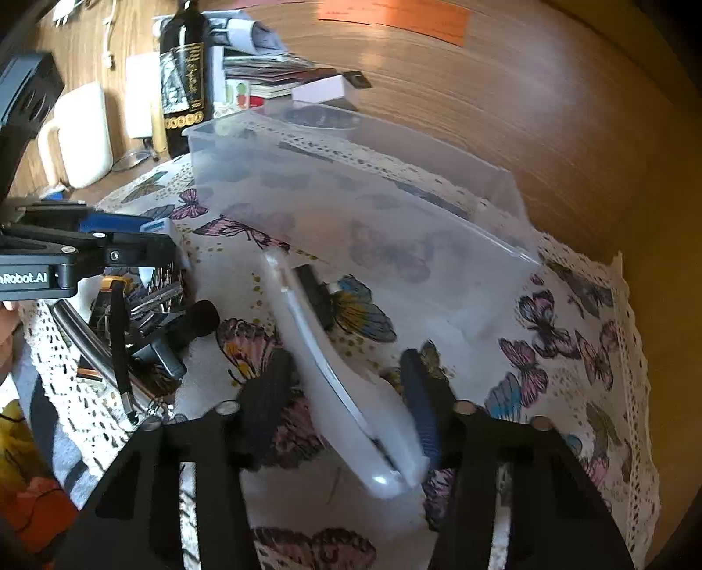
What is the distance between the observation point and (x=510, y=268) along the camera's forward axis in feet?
0.406

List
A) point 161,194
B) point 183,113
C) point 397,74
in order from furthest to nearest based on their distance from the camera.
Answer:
point 397,74 → point 183,113 → point 161,194

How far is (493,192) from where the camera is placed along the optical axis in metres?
0.241

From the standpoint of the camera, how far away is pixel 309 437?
0.115m

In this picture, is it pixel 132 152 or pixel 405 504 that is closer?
pixel 405 504

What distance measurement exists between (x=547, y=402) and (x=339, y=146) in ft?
1.107

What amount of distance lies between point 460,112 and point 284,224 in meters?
0.293

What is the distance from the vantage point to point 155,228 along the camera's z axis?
0.139m

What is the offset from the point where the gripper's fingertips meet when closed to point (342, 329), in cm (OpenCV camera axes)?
(-0.2, -1.4, 2.9)

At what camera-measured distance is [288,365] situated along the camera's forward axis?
105 mm

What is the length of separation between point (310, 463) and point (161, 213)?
233 millimetres

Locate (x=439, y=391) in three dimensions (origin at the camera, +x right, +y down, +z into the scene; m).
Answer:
(0.033, 0.035, 0.086)

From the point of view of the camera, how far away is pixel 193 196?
0.222 m

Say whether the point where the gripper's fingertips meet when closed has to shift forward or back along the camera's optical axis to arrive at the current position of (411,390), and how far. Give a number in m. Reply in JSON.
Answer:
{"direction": "back", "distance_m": 0.032}

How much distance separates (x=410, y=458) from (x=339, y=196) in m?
0.134

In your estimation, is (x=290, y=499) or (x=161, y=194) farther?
(x=161, y=194)

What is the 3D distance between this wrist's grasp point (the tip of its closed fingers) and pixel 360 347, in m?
0.025

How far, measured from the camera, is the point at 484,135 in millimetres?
287

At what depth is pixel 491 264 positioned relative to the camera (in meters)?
0.129

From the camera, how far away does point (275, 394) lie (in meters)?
0.087

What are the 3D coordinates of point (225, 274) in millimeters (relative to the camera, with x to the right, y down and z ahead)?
(-79, -11, 170)

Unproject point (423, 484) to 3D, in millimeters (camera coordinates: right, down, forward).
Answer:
(40, 96, 105)

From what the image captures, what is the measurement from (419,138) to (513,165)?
0.170 m

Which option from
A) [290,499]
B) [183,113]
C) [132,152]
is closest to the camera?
[290,499]

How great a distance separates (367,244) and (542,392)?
165 mm

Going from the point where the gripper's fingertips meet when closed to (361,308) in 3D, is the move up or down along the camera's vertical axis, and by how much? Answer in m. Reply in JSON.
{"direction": "up", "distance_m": 0.026}

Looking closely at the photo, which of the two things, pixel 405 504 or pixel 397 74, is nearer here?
pixel 405 504
